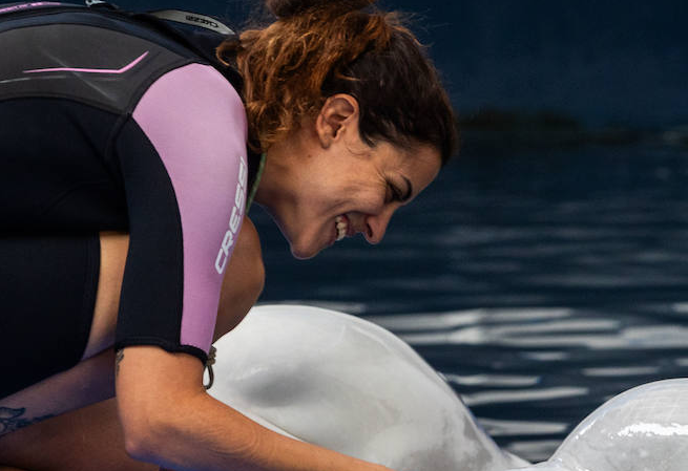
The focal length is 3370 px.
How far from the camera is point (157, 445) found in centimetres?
458

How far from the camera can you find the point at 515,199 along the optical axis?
2039 cm

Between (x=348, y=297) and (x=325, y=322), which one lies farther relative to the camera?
(x=348, y=297)

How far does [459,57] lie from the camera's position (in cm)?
2921

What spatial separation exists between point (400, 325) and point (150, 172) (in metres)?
7.57

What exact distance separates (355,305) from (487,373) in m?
2.45

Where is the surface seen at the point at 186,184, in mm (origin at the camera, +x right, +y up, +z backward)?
(-214, 70, -4587)

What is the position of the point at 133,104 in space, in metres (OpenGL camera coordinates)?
(-0.29, 0.18, -4.68)

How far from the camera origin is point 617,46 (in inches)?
1147

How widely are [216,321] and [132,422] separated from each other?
2.35 feet

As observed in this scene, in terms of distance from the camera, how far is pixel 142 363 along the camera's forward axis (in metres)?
4.53

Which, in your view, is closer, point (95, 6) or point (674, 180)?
point (95, 6)

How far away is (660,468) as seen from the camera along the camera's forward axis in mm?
5148

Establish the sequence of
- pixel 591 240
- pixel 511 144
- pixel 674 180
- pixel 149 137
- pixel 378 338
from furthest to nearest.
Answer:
pixel 511 144 → pixel 674 180 → pixel 591 240 → pixel 378 338 → pixel 149 137

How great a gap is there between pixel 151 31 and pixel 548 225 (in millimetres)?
12940

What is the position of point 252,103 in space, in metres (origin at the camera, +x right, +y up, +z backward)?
(-0.13, 0.19, -4.86)

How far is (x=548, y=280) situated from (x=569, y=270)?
0.58 metres

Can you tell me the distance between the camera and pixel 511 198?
808 inches

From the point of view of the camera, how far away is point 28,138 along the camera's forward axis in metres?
4.77

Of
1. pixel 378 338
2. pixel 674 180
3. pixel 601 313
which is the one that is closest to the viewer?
pixel 378 338

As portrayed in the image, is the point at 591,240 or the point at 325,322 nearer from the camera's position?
the point at 325,322

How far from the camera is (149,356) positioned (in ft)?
14.8

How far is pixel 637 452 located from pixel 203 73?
0.97m
